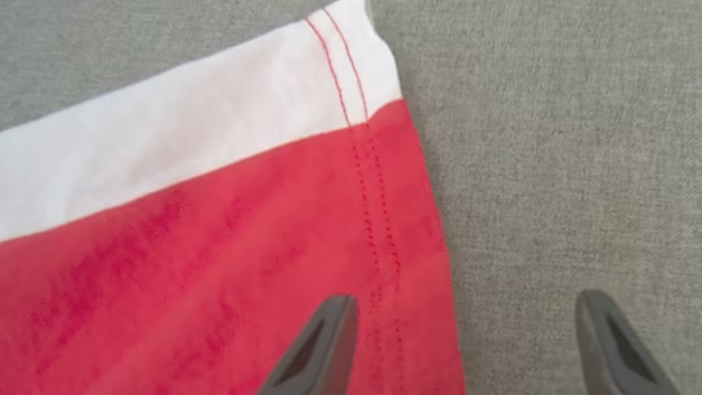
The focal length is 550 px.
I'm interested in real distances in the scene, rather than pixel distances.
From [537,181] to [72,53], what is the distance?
6.50 inches

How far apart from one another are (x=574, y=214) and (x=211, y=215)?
9.9cm

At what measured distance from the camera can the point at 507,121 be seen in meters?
0.149

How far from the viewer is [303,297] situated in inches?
5.72

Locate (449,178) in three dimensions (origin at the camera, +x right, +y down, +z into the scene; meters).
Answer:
(0.026, -0.005, 0.147)

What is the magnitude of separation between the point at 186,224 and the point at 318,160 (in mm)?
40

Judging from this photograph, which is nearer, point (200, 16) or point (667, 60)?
point (667, 60)

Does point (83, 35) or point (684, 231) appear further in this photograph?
point (83, 35)

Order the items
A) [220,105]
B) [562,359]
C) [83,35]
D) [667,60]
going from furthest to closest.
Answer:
[83,35] > [220,105] > [667,60] > [562,359]

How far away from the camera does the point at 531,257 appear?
12.9cm

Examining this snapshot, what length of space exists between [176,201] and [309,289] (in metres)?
0.048

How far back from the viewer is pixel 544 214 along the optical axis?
0.133 meters

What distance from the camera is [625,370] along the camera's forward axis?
77mm

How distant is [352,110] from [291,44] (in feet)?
0.102

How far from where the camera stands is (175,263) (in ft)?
0.532

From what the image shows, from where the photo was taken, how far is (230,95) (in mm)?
180

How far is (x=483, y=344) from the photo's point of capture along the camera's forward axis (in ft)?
0.407

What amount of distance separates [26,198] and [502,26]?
0.145m

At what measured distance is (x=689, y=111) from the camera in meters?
0.134

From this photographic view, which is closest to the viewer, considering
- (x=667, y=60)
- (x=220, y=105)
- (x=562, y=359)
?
(x=562, y=359)

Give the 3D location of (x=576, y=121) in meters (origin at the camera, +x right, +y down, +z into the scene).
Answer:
(0.059, -0.021, 0.143)

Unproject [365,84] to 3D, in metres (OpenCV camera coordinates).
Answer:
(0.005, -0.033, 0.172)

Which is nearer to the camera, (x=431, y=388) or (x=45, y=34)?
(x=431, y=388)
